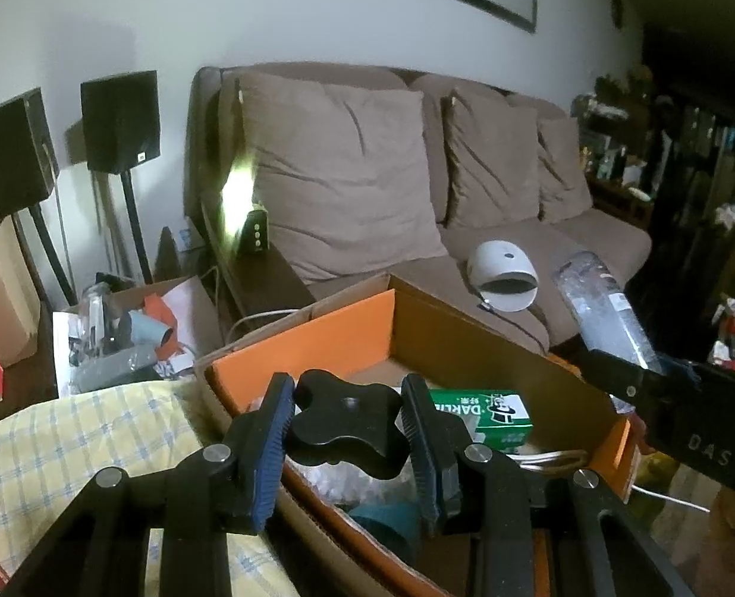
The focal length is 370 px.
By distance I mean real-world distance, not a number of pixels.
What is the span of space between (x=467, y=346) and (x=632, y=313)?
0.732 feet

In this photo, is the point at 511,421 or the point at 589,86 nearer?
the point at 511,421

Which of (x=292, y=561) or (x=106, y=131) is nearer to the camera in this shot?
(x=292, y=561)

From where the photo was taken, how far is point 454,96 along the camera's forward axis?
1.033 metres

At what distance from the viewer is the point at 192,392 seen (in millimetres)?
332

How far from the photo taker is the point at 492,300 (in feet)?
2.718

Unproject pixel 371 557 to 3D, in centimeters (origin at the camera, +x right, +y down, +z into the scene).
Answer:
(0.4, 14.2, 16.5)

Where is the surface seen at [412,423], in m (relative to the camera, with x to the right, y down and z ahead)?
(0.013, 0.034, 0.095)

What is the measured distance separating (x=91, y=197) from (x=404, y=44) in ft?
3.756

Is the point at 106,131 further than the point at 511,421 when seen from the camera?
Yes

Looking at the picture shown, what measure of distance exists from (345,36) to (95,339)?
1104 millimetres

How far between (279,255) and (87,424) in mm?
416

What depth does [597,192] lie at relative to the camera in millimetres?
1670

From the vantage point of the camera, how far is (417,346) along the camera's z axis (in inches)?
17.08

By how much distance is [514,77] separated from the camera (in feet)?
4.922

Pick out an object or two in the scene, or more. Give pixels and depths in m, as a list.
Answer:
- yellow checked cloth (81, 473): 0.225 m
- orange-lined cardboard box (349, 324): 0.394 m
- black lobed knob (343, 420): 0.102 m

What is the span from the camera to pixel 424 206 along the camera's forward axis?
3.290 ft

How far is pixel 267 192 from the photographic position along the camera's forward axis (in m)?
0.751
